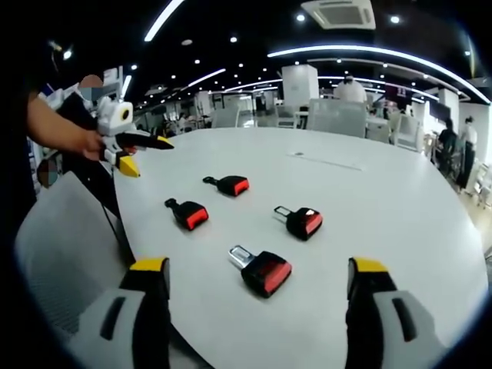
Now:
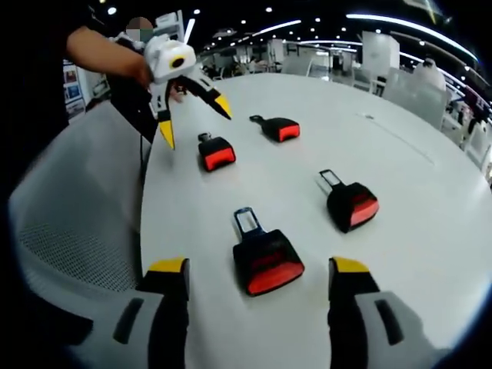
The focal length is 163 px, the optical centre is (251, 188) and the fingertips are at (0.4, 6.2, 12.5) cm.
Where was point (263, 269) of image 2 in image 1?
[267, 273]
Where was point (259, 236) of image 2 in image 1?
[254, 258]
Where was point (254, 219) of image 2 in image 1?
[245, 251]
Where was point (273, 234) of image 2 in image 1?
[263, 254]
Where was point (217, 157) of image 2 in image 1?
[195, 218]
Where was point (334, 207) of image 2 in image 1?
[292, 228]
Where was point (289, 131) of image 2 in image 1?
[241, 185]
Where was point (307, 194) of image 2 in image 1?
[270, 227]
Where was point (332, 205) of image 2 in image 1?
[290, 227]
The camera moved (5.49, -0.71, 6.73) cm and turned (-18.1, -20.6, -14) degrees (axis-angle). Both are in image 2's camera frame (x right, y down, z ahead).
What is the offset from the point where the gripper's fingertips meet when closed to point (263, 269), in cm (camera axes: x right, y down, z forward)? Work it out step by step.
In image 1: (267, 273)
Lens distortion: too large to triangulate
Depth: about 11.1 cm
Right of the camera: about 0.9 cm
Down from the camera: about 6.1 cm
From the fingertips = (right, down, depth) - fingertips = (0.9, 6.1, 11.1) - (0.4, 6.2, 12.5) = (0.5, -0.1, -1.4) cm
Between the fingers? yes
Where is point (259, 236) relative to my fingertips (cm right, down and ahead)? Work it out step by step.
In image 1: (254, 258)
Lens distortion: small
Corrected for the turn = (254, 258) rotated by (18.1, 20.6, 14) degrees = (302, 211)
Shift in x = 302 - 259 = 43 px
Pixels from centre = 302 - 251 = 51 px
Depth = (focal length * move right - pixels from centre * move ahead) / shift = (163 * 5.49 - 51 * 6.73) / 43 = (894.87 - 343.23) / 43 = 551.64 / 43 = 12.8 cm
Right of the camera = (x - centre x) * depth / focal length = (259 - 251) * 12.8 / 163 = 0.6 cm
Down from the camera = (y - centre y) * depth / focal length = (236 - 188) * 12.8 / 163 = 3.8 cm
From the fingertips = (right, down, depth) - fingertips = (0.6, 3.8, 12.8) - (0.4, 6.2, 12.5) = (0.2, -2.4, 0.3) cm
Between the fingers? no
